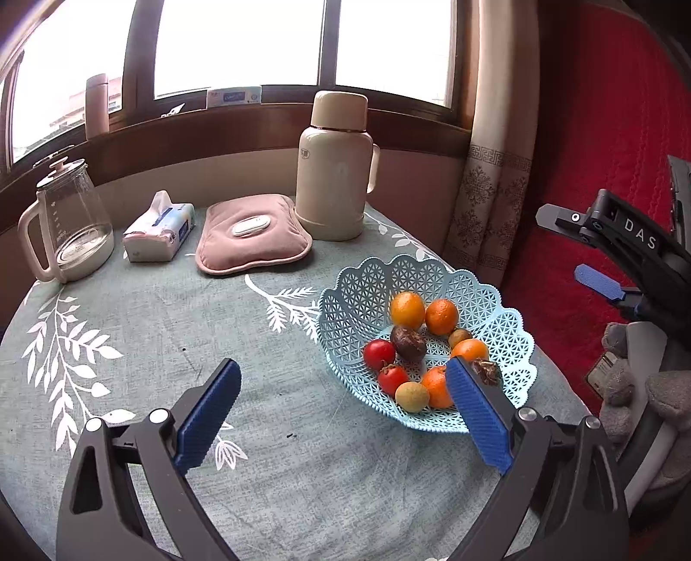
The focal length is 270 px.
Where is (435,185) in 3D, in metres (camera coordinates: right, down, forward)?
(0.325, -0.348, 0.845)

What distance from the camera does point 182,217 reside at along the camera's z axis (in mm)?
385

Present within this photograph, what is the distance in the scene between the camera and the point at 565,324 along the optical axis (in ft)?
2.452

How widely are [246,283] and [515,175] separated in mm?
926

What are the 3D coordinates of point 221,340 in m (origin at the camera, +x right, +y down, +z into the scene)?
(-0.127, 0.058, 0.254)

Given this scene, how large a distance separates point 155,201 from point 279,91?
0.458m

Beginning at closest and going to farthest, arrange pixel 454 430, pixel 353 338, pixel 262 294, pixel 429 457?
1. pixel 454 430
2. pixel 429 457
3. pixel 353 338
4. pixel 262 294

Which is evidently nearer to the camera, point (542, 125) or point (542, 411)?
point (542, 411)

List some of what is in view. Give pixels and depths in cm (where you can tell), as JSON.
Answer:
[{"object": "pale blue lattice plastic basket", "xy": [367, 292], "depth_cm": 29.5}, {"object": "clear glass kettle", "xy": [71, 220]}, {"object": "grey-green leaf-printed tablecloth", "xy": [173, 329], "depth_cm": 25.3}, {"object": "cream vacuum flask", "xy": [334, 181], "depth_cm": 39.1}]

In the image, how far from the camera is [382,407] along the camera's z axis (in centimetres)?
16.0

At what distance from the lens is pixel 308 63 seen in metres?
0.569

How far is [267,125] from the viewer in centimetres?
51.5

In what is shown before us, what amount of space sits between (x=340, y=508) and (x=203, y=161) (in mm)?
644

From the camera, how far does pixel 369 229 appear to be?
0.486 meters

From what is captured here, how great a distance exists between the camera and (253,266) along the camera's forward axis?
1.120 ft

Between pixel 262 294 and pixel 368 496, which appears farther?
pixel 262 294

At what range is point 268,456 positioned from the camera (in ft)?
0.553

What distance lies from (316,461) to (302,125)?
25.46 inches
